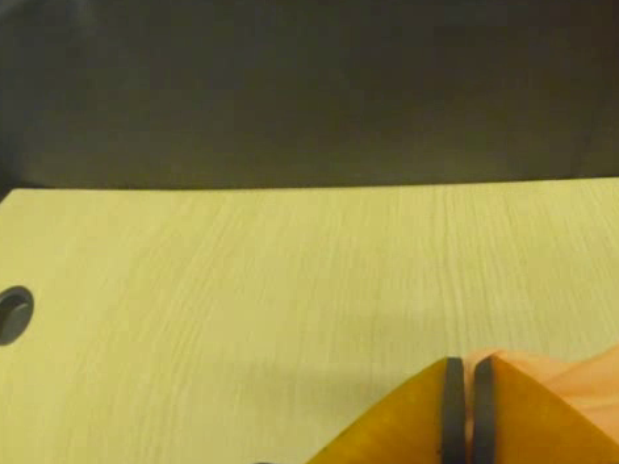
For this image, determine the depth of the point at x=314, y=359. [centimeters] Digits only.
18.4
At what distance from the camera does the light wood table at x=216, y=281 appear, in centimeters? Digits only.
23.2
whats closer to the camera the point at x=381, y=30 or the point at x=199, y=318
point at x=381, y=30
